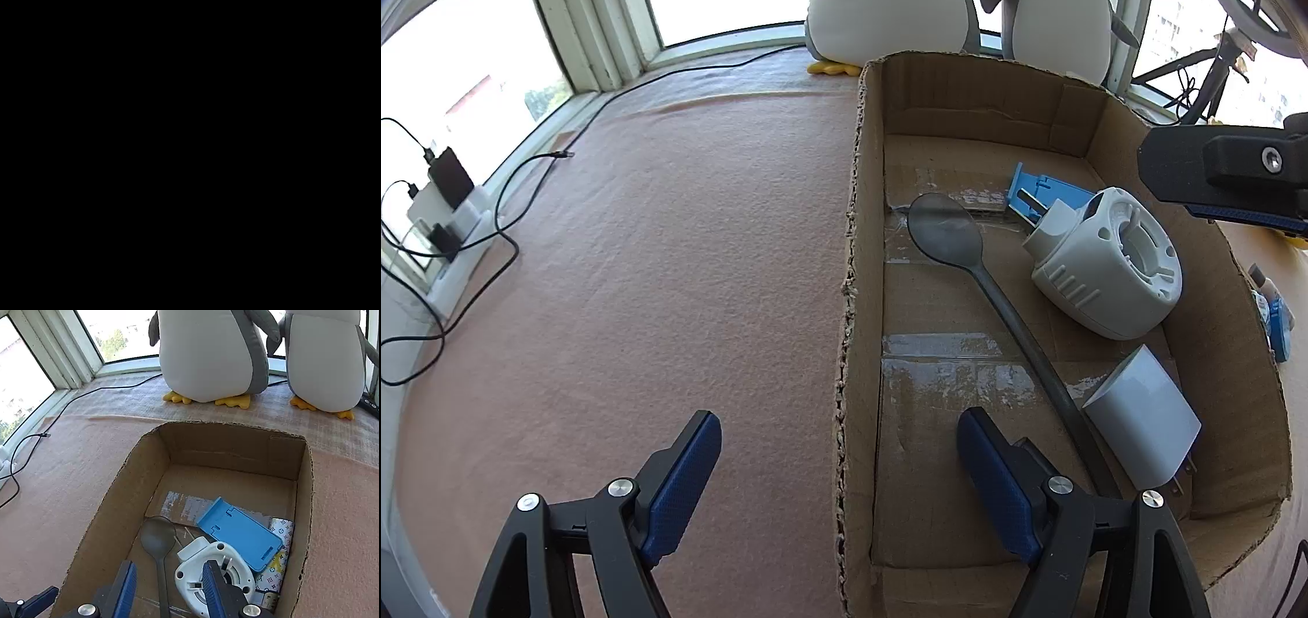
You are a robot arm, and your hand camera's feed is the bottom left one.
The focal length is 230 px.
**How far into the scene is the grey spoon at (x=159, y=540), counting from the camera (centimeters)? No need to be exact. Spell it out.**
twenty-two centimetres

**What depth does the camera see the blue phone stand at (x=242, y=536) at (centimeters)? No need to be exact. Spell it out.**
nineteen centimetres

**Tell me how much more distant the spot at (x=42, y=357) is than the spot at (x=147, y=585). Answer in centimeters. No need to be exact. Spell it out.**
thirty centimetres

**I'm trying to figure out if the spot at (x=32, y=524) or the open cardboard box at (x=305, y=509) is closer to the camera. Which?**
the open cardboard box at (x=305, y=509)

